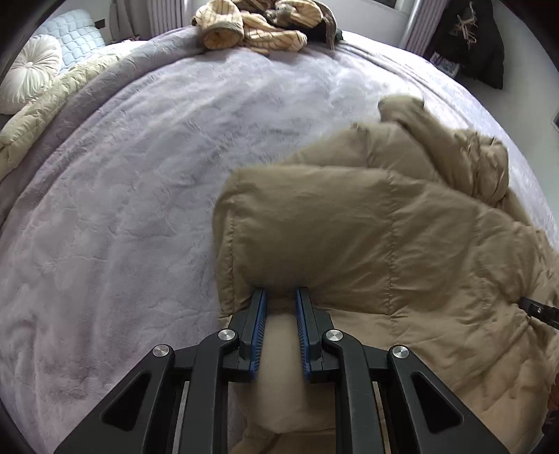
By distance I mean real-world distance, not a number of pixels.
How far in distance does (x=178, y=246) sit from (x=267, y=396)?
0.114m

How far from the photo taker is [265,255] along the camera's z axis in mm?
106

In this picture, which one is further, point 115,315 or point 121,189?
point 121,189

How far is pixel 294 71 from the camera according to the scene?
0.953 ft

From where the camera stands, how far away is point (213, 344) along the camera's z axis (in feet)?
0.228

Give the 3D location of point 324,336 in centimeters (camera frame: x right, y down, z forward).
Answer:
(1.6, 3.7, 7.6)

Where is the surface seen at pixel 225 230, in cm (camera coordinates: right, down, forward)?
(-3.0, -0.5, 11.3)

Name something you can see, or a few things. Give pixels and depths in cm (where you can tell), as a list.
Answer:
- dark garment (468, 42)
- lilac plush cover (139, 174): 16.9 cm
- quilted pillow (77, 35)
- large tan quilted puffer jacket (349, 238): 10.7 cm
- round white cushion (31, 73)

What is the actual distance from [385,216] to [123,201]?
0.673 feet

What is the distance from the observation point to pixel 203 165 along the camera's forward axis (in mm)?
175

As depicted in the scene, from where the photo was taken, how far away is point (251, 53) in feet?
1.095

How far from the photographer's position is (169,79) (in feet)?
0.874

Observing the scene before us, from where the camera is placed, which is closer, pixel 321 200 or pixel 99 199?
pixel 321 200

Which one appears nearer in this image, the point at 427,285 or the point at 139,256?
the point at 427,285

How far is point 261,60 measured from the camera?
1.026 feet

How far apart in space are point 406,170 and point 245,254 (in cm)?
12.5

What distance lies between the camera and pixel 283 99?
0.769ft

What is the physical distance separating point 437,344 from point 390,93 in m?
0.417
